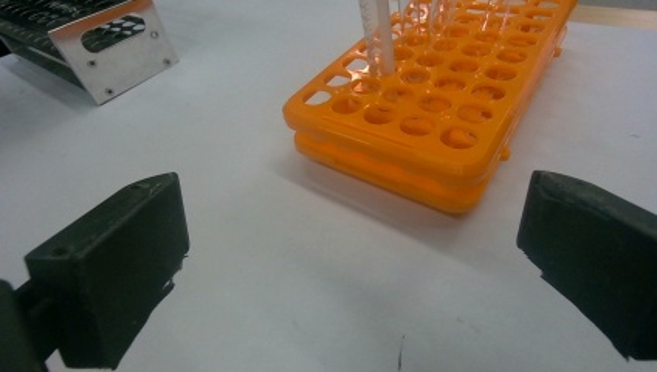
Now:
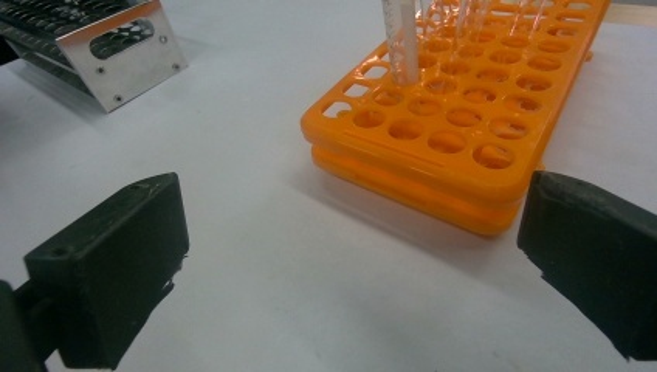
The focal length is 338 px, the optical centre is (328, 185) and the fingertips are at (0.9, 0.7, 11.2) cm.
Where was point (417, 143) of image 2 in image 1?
[390, 127]
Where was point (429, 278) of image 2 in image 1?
[402, 254]
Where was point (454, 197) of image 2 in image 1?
[424, 177]
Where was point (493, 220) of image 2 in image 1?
[460, 199]
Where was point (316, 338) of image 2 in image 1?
[295, 310]
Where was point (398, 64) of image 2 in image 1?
[376, 57]
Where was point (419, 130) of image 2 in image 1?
[392, 116]
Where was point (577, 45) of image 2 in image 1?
[542, 40]
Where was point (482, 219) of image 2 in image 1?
[450, 197]
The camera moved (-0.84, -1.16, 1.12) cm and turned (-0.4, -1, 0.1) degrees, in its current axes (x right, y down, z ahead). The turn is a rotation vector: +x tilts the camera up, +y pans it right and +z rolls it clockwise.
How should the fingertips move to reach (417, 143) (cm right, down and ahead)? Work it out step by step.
Same point in image 1: (390, 127)
Lens distortion: small
Without the rotation = (390, 127) rotated by (0.4, 1, -0.1) degrees = (396, 124)
Parallax in x = 396 - 417 = -21 px
Pixels from centre = 396 - 328 = 68 px
Depth = (focal length · move right - pixels from centre · move ahead) / parallax = (338 · (-0.84) - 68 · 1.12) / (-21) = (-283.92 - 76.16) / (-21) = -360.08 / (-21) = 17.1 cm
Right of the camera = (x - centre x) · depth / focal length = (417 - 328) · 17.1 / 338 = 4.5 cm
Down from the camera = (y - centre y) · depth / focal length = (143 - 185) · 17.1 / 338 = -2.1 cm
From the fingertips = (right, down, depth) - fingertips = (4.5, -2.1, 17.1) - (0.9, 0.7, 11.2) = (3.6, -2.8, 5.9) cm
Between the fingers? no
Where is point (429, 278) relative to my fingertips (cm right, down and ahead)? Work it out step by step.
Same point in image 1: (402, 254)
Lens distortion: small
Without the rotation = (402, 254) rotated by (0.4, 1, -0.1) degrees = (408, 252)
Parallax in y = 252 - 278 = -26 px
Pixels from centre = 252 - 185 = 67 px
Depth = (focal length · move down - pixels from centre · move ahead) / parallax = (338 · (-1.16) - 67 · 1.12) / (-26) = (-392.08 - 75.04) / (-26) = -467.12 / (-26) = 18.0 cm
Right of the camera = (x - centre x) · depth / focal length = (429 - 328) · 18.0 / 338 = 5.4 cm
Down from the camera = (y - centre y) · depth / focal length = (278 - 185) · 18.0 / 338 = 5.0 cm
From the fingertips = (right, down, depth) - fingertips = (5.4, 5.0, 18.0) - (0.9, 0.7, 11.2) = (4.5, 4.3, 6.8) cm
Between the fingers? no
